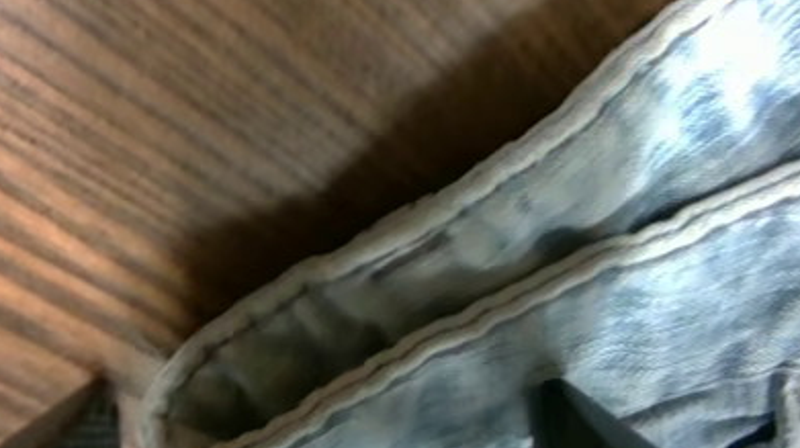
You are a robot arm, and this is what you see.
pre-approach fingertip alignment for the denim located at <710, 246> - Right 4.6 cm / up 3.0 cm.
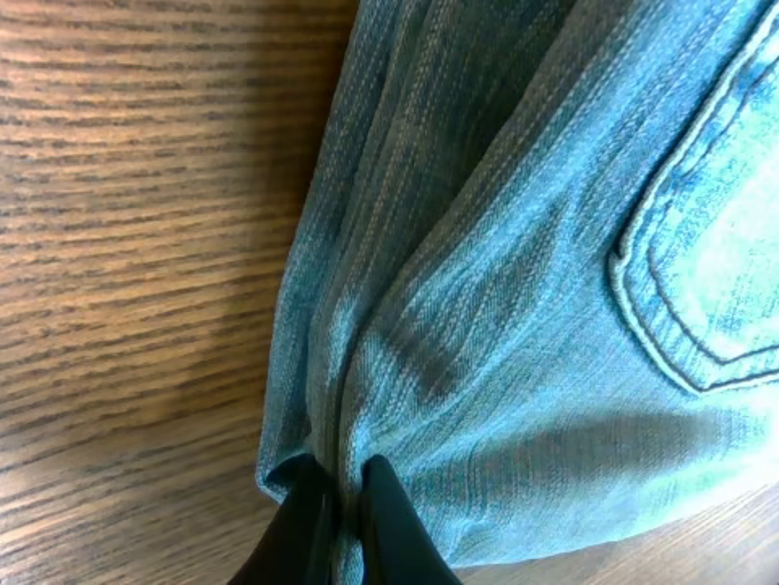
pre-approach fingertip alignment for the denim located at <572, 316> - Right 4.8 cm / up 1.9 cm.
